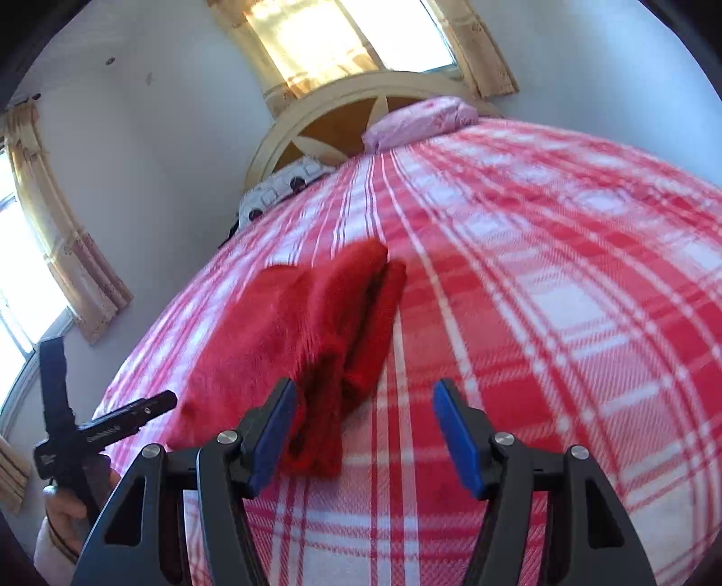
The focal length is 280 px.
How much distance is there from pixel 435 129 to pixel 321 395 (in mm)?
1304

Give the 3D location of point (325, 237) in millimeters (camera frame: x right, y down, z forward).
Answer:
(-73, -140, 518)

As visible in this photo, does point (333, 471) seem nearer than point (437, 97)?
Yes

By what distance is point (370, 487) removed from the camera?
12.7 cm

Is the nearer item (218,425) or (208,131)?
(218,425)

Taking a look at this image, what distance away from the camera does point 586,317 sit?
0.134 meters

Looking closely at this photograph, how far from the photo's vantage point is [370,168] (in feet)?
3.098

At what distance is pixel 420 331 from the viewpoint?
205mm

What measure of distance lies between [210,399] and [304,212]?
749 millimetres

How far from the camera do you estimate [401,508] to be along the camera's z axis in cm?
11.2

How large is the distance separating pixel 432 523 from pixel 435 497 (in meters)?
0.014

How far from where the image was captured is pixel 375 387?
0.586 feet

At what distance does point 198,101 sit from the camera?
4.415 ft

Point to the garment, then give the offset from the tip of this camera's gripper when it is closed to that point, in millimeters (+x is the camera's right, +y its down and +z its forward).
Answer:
[293, 338], offset (-49, -17, 60)

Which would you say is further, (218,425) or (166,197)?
(166,197)

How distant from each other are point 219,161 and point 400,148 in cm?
142.3

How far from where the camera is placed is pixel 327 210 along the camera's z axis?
27.02 inches

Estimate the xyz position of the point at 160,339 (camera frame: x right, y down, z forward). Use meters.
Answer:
(-0.530, 0.075, 0.584)
